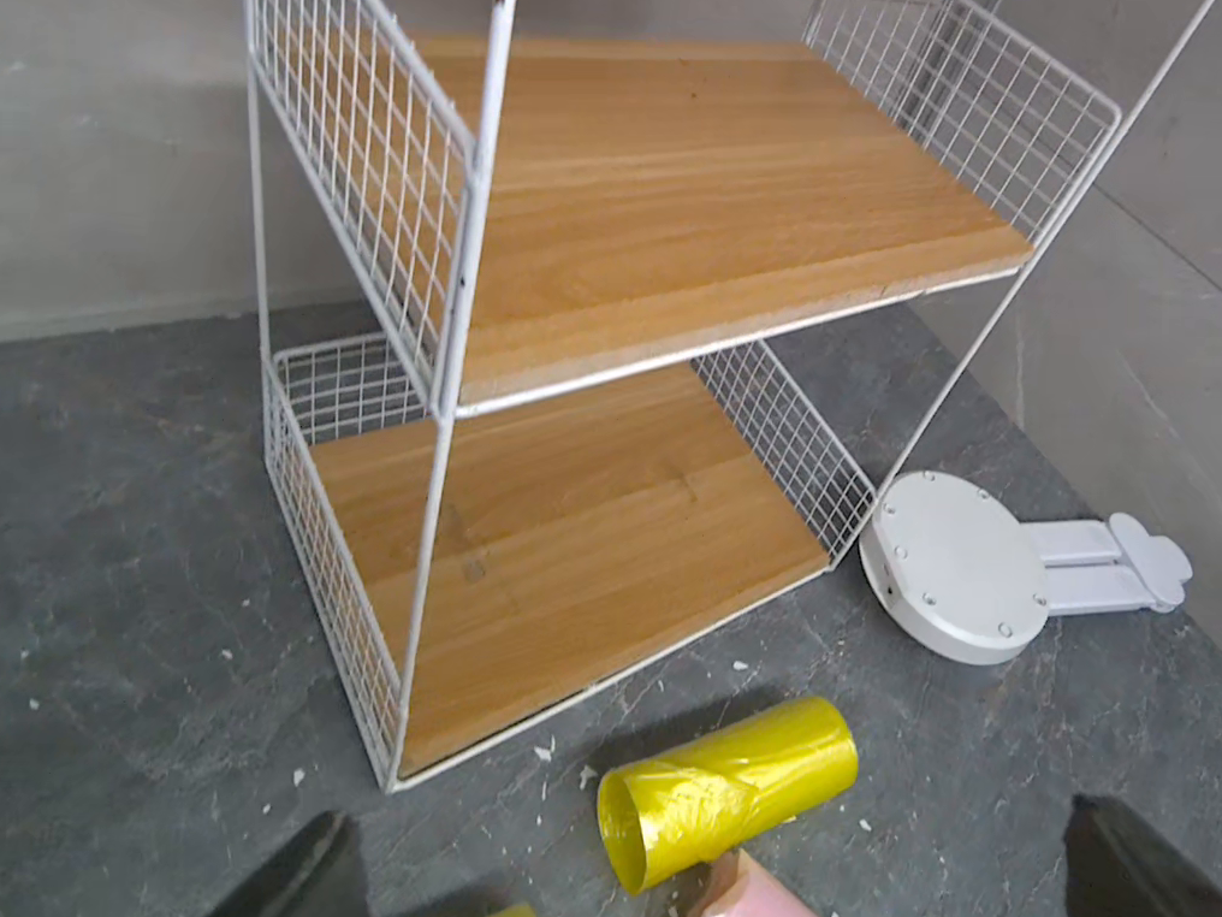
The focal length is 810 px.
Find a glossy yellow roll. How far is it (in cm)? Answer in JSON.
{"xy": [687, 803], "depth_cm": 36.8}
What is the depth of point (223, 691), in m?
0.381
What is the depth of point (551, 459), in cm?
52.4
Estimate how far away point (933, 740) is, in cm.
49.5
